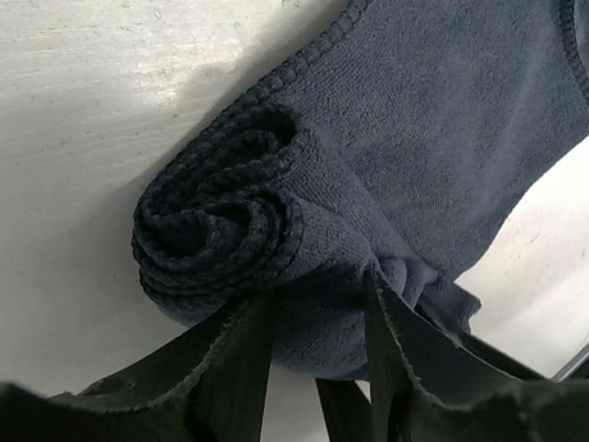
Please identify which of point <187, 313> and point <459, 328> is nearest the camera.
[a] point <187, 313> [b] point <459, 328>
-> [a] point <187, 313>
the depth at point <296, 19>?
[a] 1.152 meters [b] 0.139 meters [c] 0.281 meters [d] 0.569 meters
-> [b] 0.139 meters
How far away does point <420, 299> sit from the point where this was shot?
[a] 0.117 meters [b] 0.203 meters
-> [b] 0.203 meters
